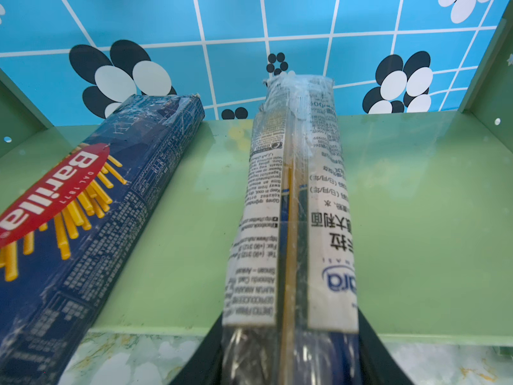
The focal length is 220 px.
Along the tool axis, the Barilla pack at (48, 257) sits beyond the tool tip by 1.4cm.
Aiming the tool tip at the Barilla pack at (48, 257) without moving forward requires 11.4cm left and 1.1cm up.
